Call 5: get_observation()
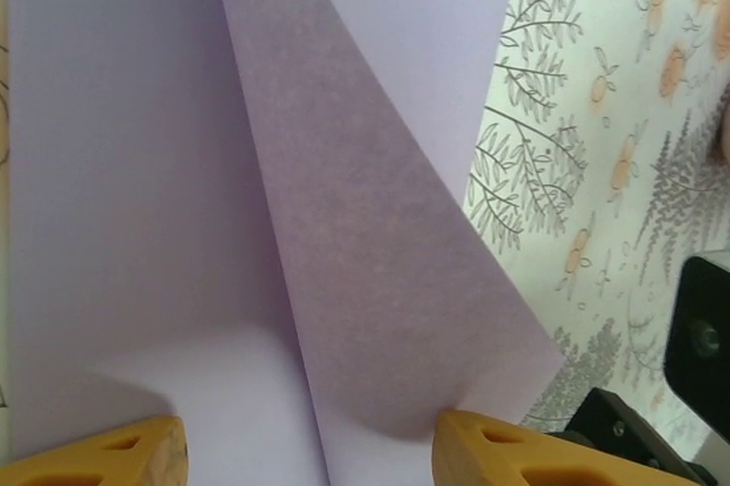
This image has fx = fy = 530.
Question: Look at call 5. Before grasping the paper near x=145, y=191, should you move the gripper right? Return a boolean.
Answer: False

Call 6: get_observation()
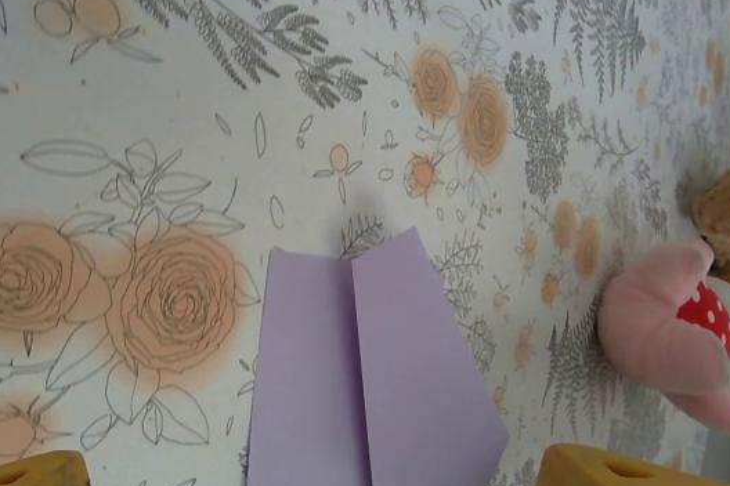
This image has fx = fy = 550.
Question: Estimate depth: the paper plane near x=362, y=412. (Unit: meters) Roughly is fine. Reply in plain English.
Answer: Estimated at 0.22 m.

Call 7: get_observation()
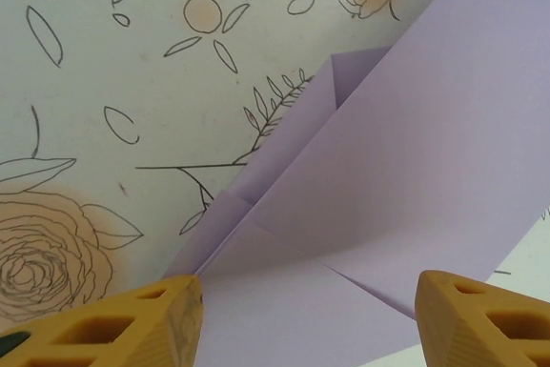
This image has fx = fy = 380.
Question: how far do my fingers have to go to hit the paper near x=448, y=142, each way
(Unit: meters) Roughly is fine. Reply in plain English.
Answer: Travel 0.04 m to the right, 0.02 m up and 0.04 m forward.

